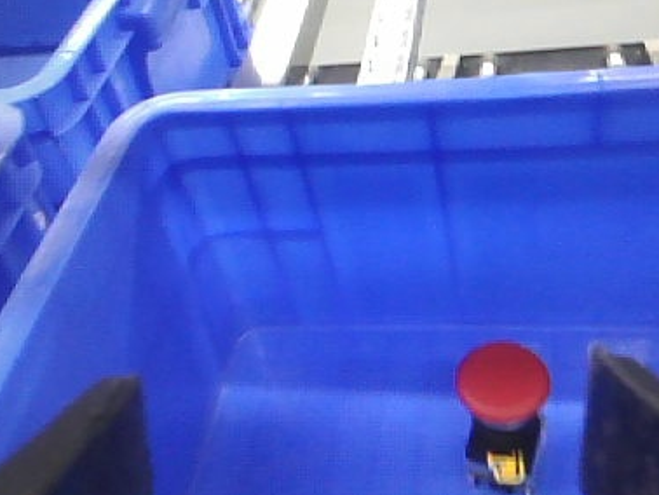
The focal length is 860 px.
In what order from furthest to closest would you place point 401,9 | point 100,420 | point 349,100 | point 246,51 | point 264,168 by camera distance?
point 401,9 → point 246,51 → point 264,168 → point 349,100 → point 100,420

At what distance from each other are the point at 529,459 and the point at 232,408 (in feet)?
0.53

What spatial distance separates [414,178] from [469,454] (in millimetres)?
128

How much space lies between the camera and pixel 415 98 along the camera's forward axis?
0.37 m

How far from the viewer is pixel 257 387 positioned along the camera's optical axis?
47.5 cm

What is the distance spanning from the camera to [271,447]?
0.45 metres

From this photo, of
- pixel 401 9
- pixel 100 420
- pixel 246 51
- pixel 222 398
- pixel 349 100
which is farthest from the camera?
pixel 401 9

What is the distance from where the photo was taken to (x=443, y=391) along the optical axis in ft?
1.49

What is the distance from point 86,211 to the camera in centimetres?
35.5

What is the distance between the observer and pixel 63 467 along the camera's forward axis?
0.299 feet

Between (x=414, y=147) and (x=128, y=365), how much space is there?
0.520 feet

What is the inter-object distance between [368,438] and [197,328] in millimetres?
105

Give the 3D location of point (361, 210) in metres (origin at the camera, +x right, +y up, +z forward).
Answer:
(0.016, 0.018, 0.420)

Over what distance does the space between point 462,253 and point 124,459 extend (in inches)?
13.16

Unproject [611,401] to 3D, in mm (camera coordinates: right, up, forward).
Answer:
(35, -19, 107)

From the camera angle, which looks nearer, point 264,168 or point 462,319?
point 264,168

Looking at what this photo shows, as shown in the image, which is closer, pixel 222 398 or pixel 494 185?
pixel 494 185

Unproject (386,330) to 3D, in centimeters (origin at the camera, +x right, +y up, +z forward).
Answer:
(3.2, -4.6, 48.4)

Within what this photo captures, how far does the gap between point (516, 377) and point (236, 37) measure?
0.43m

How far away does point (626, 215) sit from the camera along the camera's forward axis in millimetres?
395

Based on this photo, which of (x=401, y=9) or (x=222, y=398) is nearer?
(x=222, y=398)

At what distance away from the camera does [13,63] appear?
0.78m

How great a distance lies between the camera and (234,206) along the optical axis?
17.03 inches
